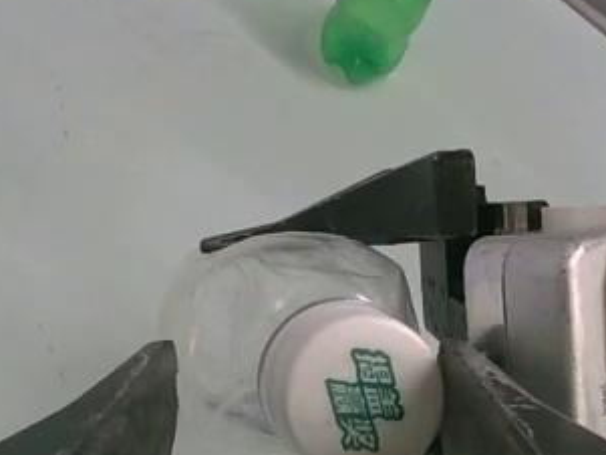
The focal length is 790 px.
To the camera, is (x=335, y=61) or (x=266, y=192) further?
(x=335, y=61)

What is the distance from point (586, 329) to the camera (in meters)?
0.139

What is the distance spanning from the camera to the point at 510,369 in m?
0.146

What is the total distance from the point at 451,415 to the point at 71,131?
0.426 m

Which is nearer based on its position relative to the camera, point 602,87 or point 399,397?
point 399,397

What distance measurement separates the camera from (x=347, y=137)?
551 millimetres

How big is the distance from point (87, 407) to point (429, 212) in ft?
0.396

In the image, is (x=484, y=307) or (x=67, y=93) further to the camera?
(x=67, y=93)

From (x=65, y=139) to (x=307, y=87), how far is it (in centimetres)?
16.9

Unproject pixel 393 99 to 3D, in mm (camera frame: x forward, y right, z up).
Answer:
(571, 65, 92)

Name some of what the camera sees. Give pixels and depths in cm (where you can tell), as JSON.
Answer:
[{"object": "clear bottle", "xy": [268, 319]}, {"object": "white cap", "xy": [353, 407], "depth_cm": 13.5}]

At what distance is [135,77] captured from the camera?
0.537 m

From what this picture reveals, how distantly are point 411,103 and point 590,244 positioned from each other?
0.445 m

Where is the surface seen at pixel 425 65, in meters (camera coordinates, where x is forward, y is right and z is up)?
(0.590, 0.092, 0.120)

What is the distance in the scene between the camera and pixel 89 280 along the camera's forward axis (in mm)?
474

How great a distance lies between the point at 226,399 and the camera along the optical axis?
0.563ft

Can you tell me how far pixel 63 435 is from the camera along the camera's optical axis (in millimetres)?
97

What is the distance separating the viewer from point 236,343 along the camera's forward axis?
0.549 ft
